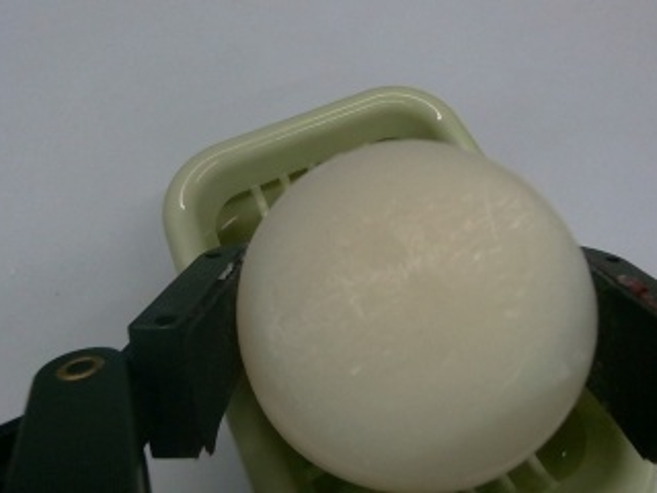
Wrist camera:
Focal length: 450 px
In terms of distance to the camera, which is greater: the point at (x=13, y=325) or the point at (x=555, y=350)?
the point at (x=13, y=325)

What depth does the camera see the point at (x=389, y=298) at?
7.0 cm

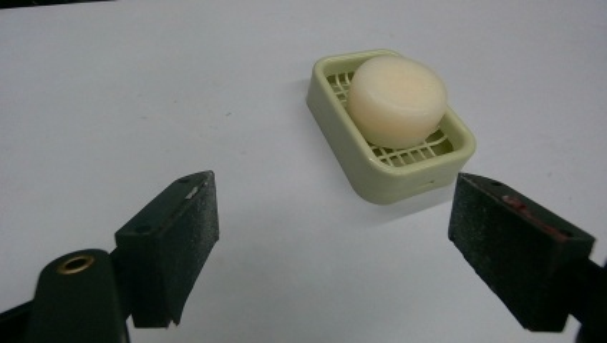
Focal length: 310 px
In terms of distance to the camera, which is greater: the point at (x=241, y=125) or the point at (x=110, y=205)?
the point at (x=241, y=125)

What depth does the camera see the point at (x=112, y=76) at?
25.3 cm

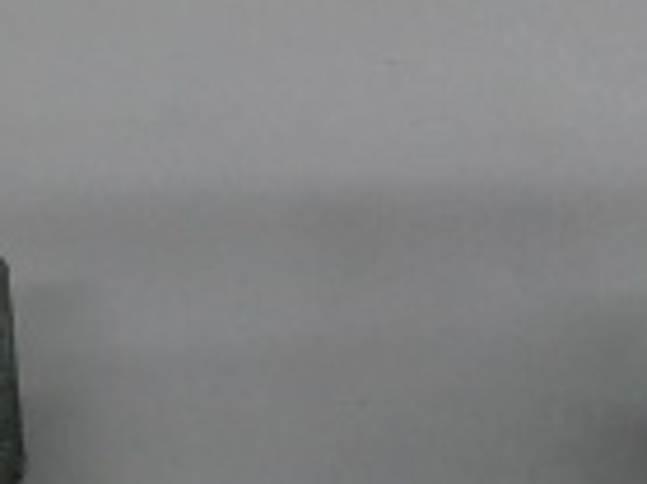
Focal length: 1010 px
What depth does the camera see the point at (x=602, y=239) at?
11.8 cm

